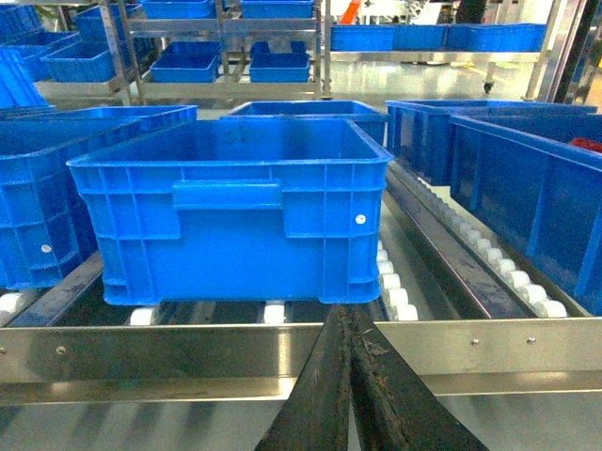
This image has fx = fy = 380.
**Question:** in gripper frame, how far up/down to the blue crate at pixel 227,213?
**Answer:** 101 millimetres down

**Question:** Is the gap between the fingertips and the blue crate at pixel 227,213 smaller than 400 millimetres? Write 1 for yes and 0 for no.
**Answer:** 1

